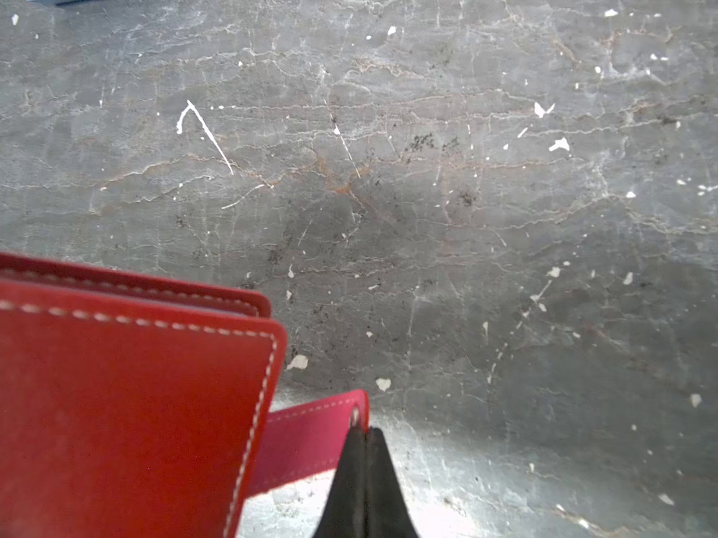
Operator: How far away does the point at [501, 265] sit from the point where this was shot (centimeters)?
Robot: 17.2 cm
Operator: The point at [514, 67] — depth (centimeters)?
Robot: 19.0 cm
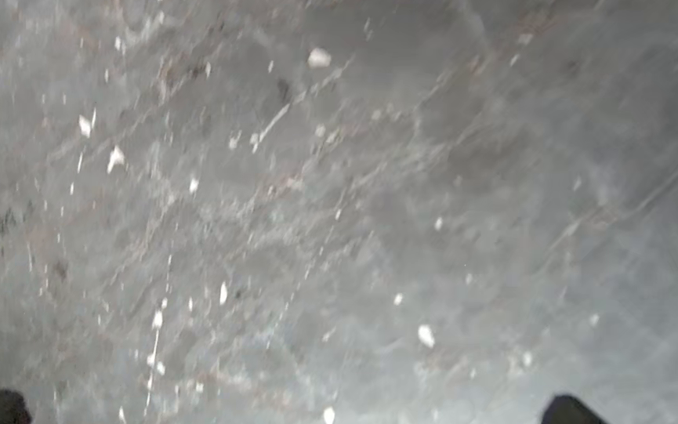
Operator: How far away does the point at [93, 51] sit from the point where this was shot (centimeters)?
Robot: 24.1 cm
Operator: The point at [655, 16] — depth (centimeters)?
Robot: 16.9 cm
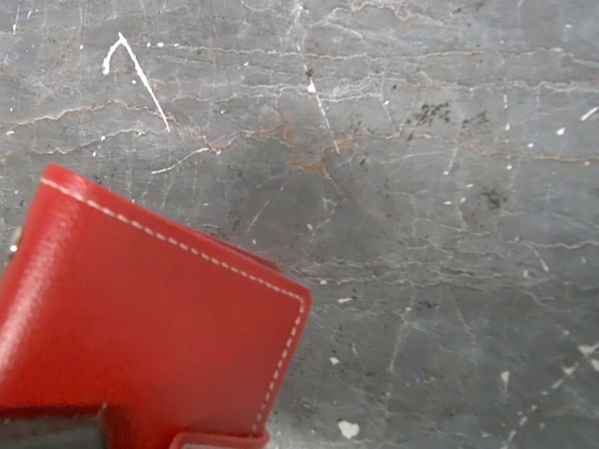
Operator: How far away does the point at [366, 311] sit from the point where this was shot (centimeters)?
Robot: 20.1 cm
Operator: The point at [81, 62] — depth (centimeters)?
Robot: 23.4 cm
